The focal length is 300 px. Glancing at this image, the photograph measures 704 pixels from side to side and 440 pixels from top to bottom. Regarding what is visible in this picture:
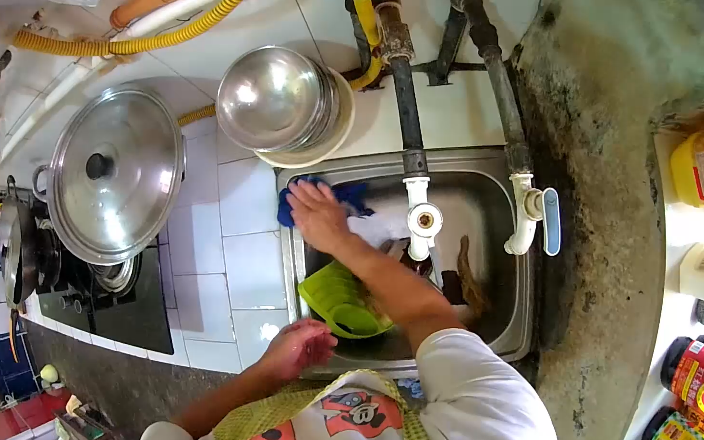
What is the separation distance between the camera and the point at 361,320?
0.571 m

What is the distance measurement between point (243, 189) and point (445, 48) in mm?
469

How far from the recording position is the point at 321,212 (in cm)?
50.8

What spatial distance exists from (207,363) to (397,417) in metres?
0.528

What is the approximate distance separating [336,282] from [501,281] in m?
0.367

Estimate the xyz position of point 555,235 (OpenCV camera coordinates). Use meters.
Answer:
(0.173, 0.012, 0.206)

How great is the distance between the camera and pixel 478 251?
63.1 centimetres

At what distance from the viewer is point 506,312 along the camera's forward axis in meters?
0.572

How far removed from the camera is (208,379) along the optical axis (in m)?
0.334

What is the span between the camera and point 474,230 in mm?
635

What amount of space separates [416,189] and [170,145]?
365mm

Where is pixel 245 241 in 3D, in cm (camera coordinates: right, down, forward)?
(-20.8, 4.1, 55.4)

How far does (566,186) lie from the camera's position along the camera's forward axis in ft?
1.245

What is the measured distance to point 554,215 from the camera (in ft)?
0.684

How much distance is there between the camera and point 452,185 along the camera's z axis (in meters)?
0.639

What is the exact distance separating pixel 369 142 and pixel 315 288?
0.286 metres

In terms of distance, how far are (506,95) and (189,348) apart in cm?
76.1

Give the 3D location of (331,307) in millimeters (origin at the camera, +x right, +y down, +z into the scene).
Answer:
(-36, 159, 525)
